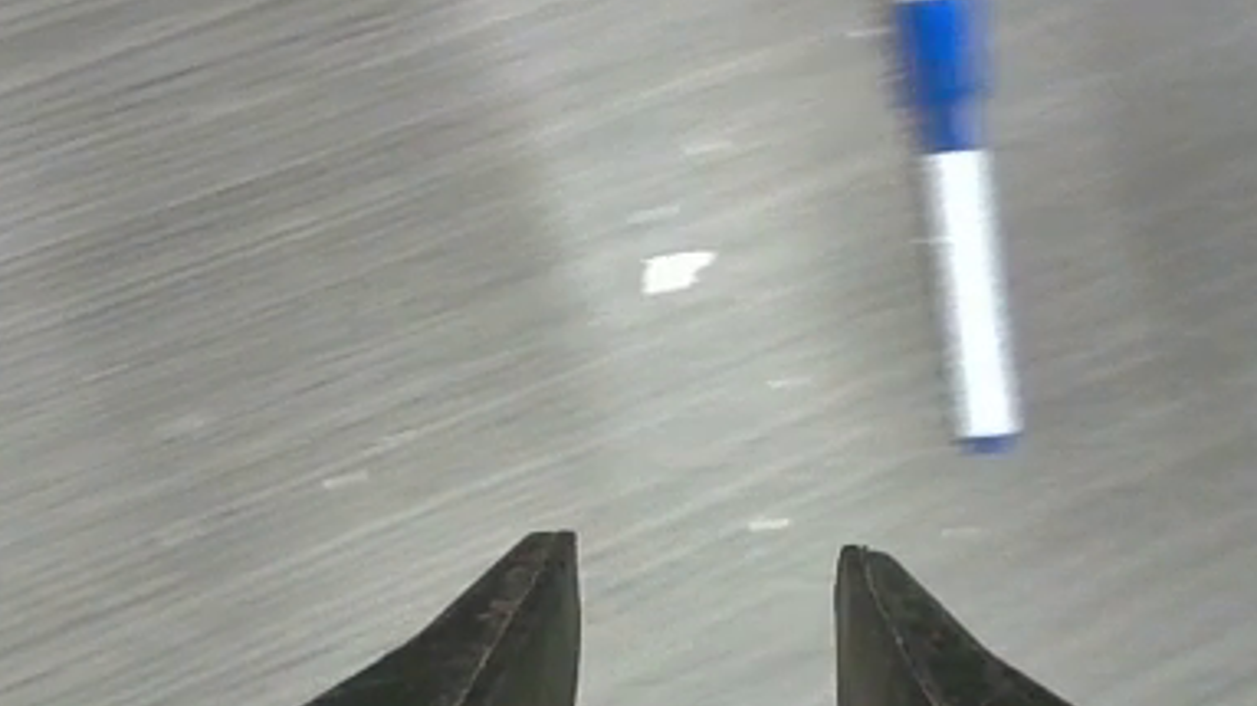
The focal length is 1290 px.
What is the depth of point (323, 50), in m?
0.251
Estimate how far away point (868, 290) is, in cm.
29.4
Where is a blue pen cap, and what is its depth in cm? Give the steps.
Pixel: (940, 4)
Endpoints: (900, 55), (986, 55)
Span in the image = 986 - 900 = 86 px
Actual span ≈ 1.8 cm
Distance = focal length * actual span / span in the image = 1290 * 1.8 / 86 = 27.0 cm
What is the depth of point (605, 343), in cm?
28.0
